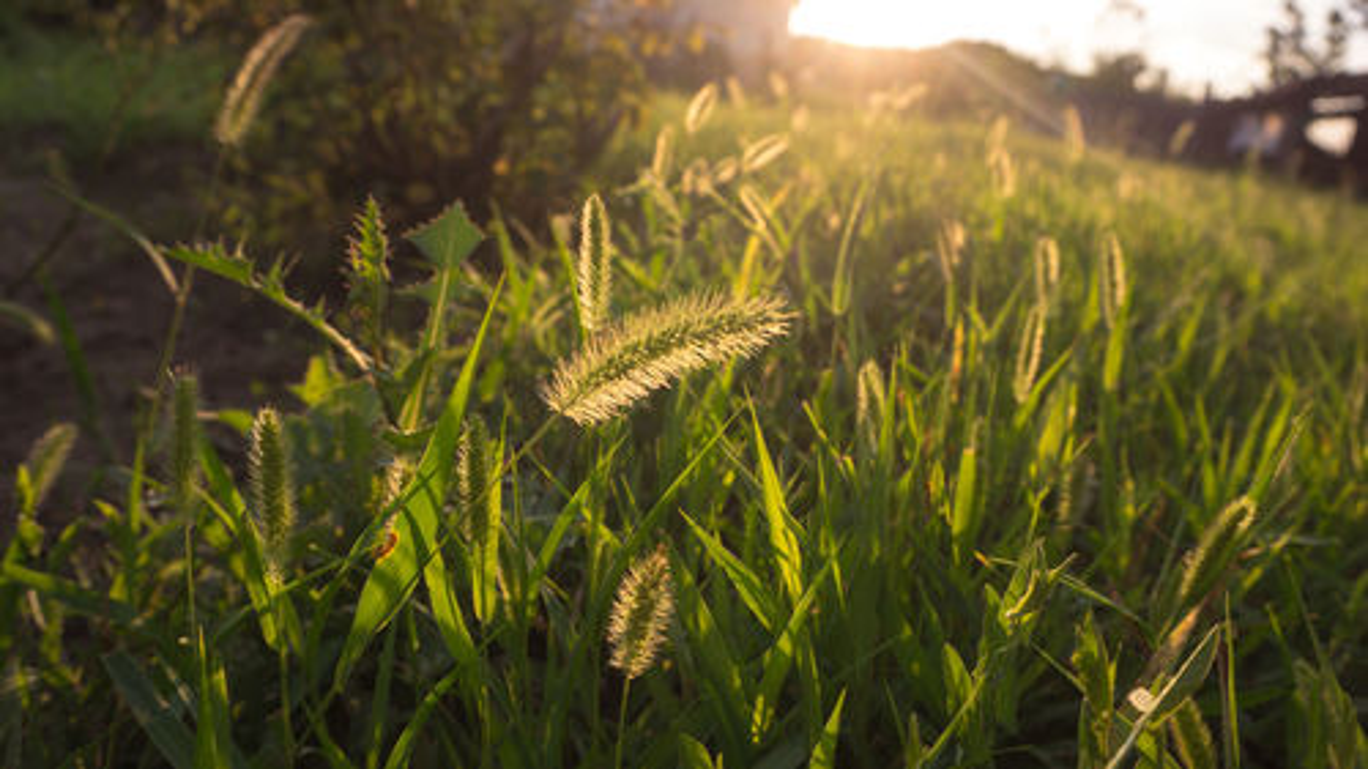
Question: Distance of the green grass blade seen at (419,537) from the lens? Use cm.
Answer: About 30.0 cm.

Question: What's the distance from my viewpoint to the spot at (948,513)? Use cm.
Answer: About 39.6 cm.

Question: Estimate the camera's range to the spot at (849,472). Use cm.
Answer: About 39.4 cm.

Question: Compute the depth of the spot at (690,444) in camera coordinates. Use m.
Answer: About 0.395 m.

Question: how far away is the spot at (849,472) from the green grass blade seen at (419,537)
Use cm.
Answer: About 15.9 cm.

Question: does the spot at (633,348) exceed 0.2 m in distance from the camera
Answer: Yes.

